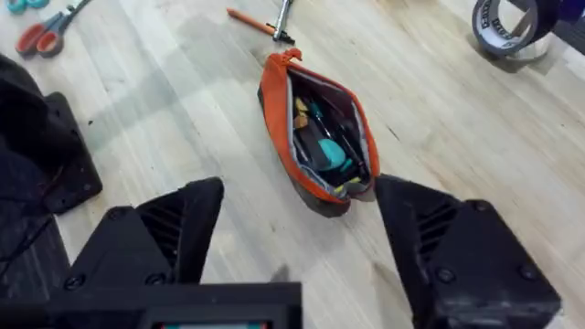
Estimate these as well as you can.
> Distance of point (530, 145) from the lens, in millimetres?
About 445 mm.
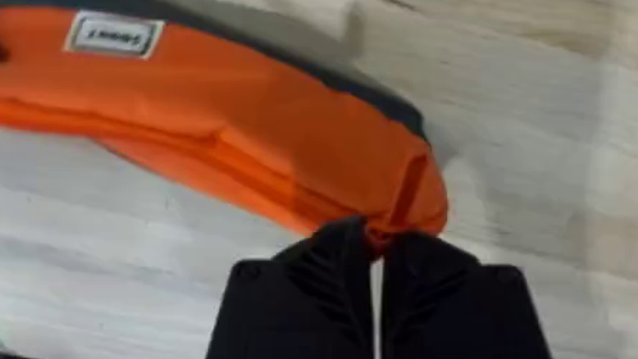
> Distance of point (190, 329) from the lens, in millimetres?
About 426 mm.
